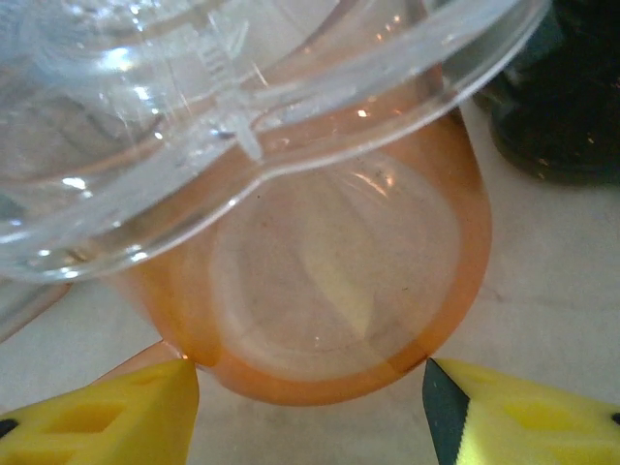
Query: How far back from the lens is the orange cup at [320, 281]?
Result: The estimated depth of the orange cup at [320, 281] from the camera is 5.0 inches.
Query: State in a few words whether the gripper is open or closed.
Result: The gripper is open.
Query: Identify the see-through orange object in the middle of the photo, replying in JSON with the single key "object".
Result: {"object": "cup"}
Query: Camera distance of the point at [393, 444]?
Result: The z-distance from the camera to the point at [393, 444] is 3.8 inches.
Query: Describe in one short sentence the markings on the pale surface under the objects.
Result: The pale surface has faint, darker, vein-like streaks.
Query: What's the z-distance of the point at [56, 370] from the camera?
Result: The estimated depth of the point at [56, 370] from the camera is 5.8 inches.
